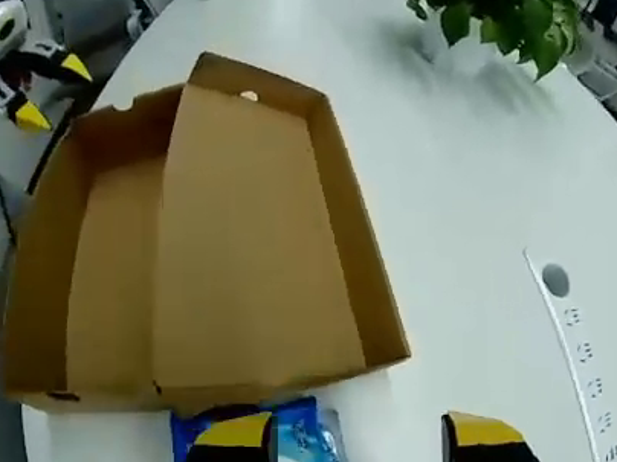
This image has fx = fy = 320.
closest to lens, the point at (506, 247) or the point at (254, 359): The point at (254, 359).
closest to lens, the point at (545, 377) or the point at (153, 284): The point at (153, 284).
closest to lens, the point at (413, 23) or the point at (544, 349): The point at (544, 349).
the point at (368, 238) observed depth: 248 millimeters.
